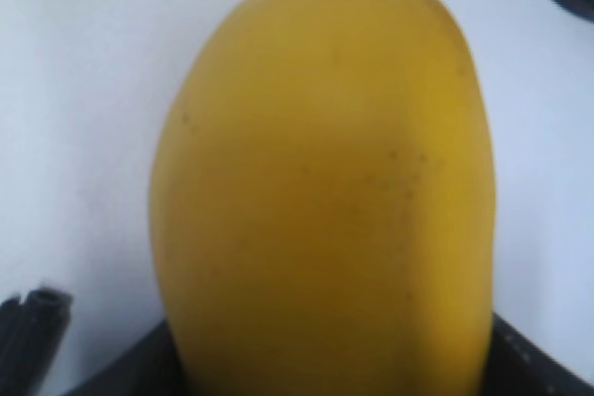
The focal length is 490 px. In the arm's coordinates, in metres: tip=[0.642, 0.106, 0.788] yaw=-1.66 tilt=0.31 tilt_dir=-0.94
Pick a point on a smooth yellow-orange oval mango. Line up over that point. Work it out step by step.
Smooth yellow-orange oval mango: pixel (323, 183)
Going straight down, the gripper lands at: (331, 336)
Error right in the picture ≈ -0.013 m
Error up in the picture ≈ 0.042 m
Picture right, in the arm's axes = (cos(yaw), sin(yaw)) = (cos(-1.66), sin(-1.66)) = (-0.089, -0.996)
Picture up, in the arm's axes = (-sin(yaw), cos(yaw)) = (0.996, -0.089)
Move = error right * picture right + error up * picture up = -0.013 * (-0.089, -0.996) + 0.042 * (0.996, -0.089) = (0.043, 0.009) m
Target = tip + move = (0.642, 0.106) + (0.043, 0.009) = (0.685, 0.115) m
Distance to move = sqrt(0.043^2 + 0.009^2) = 0.044 m
Lined up to begin with (within 0.02 m)? 0.044 >= 0.02, so no
